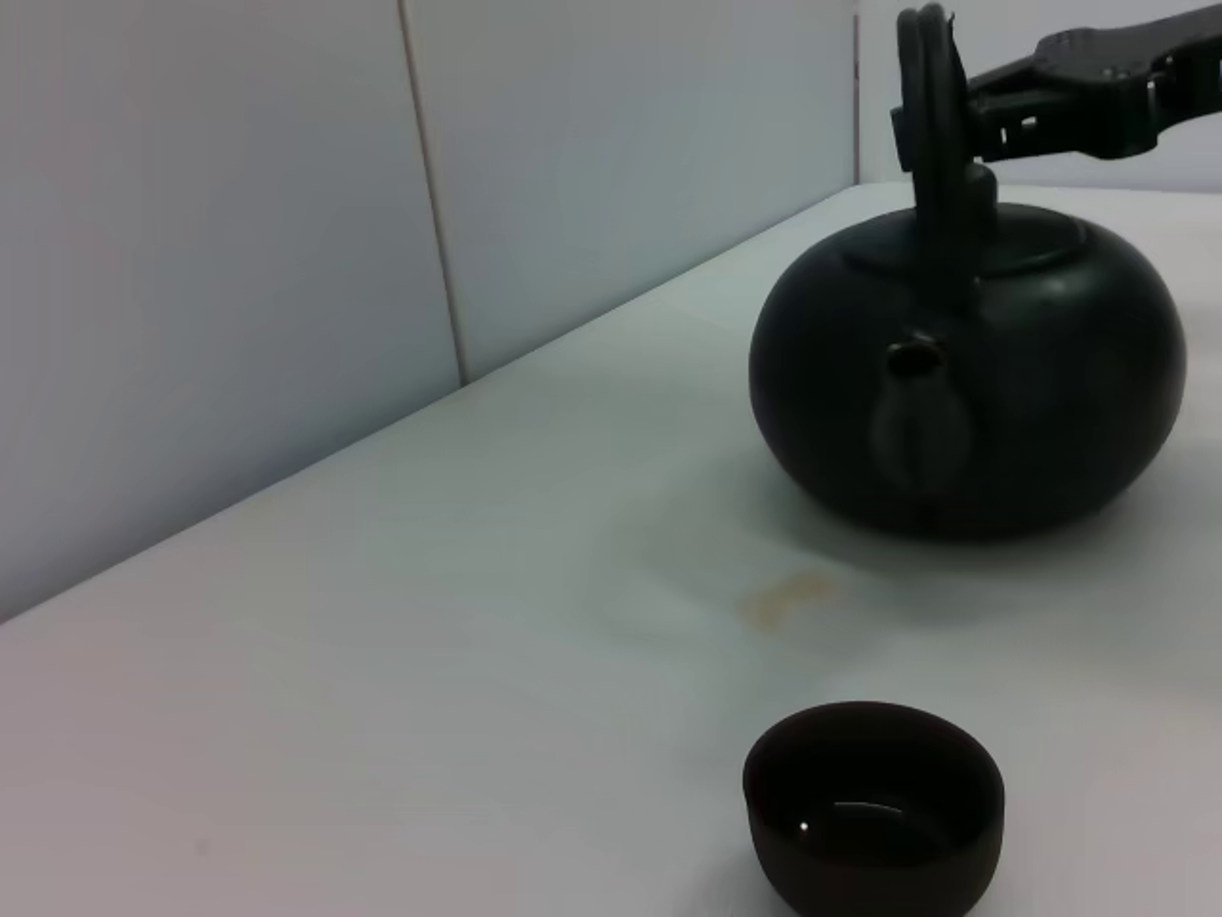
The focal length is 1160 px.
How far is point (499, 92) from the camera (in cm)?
52.7
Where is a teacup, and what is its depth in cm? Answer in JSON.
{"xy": [873, 805], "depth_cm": 26.3}
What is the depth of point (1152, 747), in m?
0.28
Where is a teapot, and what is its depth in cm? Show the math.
Location: (965, 373)
Endpoints: (943, 539), (1008, 66)
Size in pixels = √((1008 - 943)² + (539 - 66)²) = 477 px
Real size ≈ 13.9 cm
Distance = focal length × real size / size in pixels = 1160 × 13.9 / 477 = 33.8 cm
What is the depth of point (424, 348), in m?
0.53
